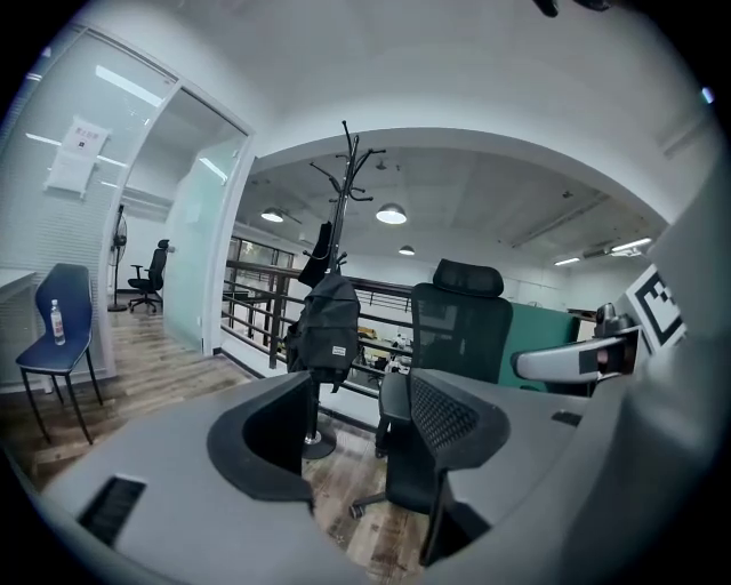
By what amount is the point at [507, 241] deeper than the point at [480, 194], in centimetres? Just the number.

145.8

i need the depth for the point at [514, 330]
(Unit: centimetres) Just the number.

72.6

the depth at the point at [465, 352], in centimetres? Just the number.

68.8

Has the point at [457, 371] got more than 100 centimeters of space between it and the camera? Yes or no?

no

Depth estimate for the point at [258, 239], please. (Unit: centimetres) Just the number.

449.9

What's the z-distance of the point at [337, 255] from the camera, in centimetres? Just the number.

77.1

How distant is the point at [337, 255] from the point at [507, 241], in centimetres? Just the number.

636.2

